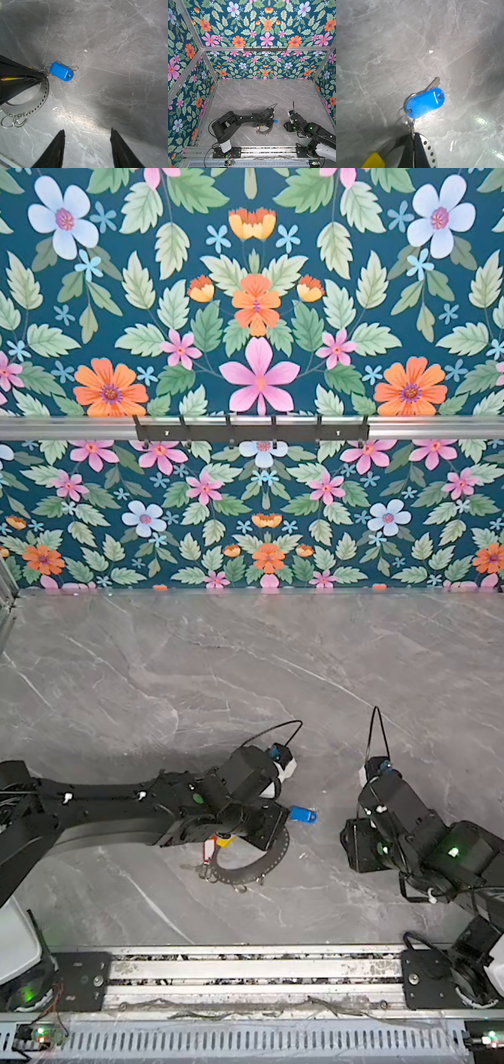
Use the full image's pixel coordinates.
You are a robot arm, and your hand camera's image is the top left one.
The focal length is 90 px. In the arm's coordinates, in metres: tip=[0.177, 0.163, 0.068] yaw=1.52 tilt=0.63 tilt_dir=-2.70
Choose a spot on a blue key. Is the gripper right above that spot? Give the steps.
Blue key: at (61, 71)
Where the gripper would land: (98, 117)
Offset right in the picture ≈ -0.063 m
Offset up in the picture ≈ 0.072 m
Picture right, in the arm's axes = (cos(yaw), sin(yaw)) = (cos(1.52), sin(1.52)) = (0.051, 0.999)
Picture up, in the arm's axes = (-sin(yaw), cos(yaw)) = (-0.999, 0.051)
Move = offset right · picture right + offset up · picture up = -0.063 · (0.051, 0.999) + 0.072 · (-0.999, 0.051) = (-0.075, -0.059) m
Goal = tip + move = (0.177, 0.163) + (-0.075, -0.059) = (0.102, 0.104) m
Distance to move = √((-0.075)² + (-0.059)²) = 0.095 m
Lined up (within 0.02 m)? 0.095 ≥ 0.02, so no
